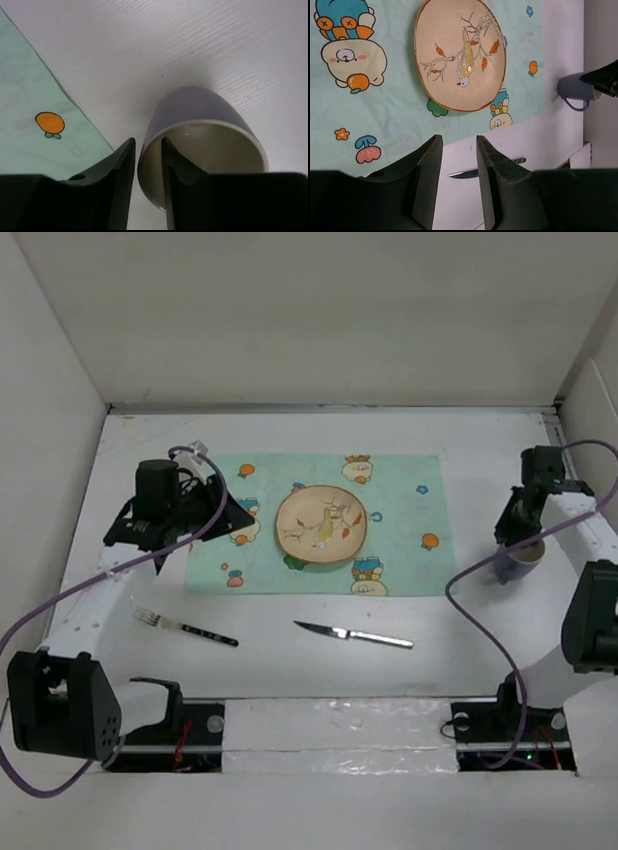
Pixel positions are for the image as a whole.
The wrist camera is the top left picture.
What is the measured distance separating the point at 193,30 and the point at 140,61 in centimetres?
5.9

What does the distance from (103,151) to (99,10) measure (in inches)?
6.34

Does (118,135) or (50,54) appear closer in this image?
(50,54)

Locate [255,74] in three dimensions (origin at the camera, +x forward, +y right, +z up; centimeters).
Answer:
(19.3, 10.3, 4.4)

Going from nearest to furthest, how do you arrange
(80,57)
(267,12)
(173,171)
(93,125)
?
(173,171)
(267,12)
(80,57)
(93,125)

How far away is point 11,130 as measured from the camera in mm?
240

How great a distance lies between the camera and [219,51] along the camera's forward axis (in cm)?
18.6

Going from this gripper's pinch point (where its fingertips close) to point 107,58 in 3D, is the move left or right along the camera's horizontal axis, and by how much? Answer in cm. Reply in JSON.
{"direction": "left", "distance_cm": 4.3}

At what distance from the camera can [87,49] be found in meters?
0.192

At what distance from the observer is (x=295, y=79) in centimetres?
19.3

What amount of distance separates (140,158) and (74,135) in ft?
0.477

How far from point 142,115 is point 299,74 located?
16.9cm

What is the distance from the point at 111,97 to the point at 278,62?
176mm

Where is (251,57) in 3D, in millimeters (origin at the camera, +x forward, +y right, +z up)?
(186, 96, 59)

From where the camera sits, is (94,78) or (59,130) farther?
(59,130)

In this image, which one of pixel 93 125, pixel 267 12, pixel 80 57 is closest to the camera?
pixel 267 12

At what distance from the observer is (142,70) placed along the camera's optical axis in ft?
0.649

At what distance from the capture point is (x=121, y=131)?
0.758ft

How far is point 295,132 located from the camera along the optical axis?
0.219 m

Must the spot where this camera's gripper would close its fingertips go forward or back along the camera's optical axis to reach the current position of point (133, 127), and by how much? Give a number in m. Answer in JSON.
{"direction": "forward", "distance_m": 0.078}

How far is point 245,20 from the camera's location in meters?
0.173

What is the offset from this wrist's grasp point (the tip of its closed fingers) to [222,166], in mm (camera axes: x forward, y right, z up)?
(14, 63, -24)

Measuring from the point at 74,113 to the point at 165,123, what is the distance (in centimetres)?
14.8

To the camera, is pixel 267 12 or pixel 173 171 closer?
pixel 173 171

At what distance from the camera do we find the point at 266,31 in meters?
0.176

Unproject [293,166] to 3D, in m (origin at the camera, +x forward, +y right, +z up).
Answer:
(0.238, 0.175, -0.063)

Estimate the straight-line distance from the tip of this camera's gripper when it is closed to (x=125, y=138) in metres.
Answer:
0.092
